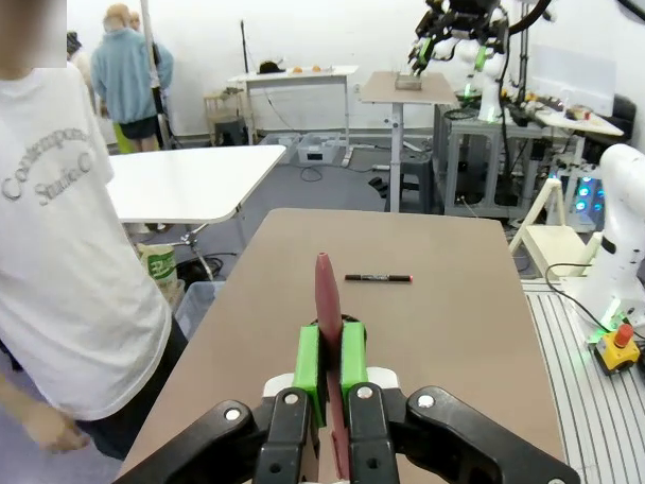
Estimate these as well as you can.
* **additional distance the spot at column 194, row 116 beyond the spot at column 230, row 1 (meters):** 0.90
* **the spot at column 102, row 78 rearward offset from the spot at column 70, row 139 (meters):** 1.77
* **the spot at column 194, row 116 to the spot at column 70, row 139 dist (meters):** 4.63
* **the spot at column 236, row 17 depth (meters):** 3.89
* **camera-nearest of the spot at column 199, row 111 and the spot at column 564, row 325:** spot at column 564, row 325
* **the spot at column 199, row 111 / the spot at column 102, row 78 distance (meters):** 2.44
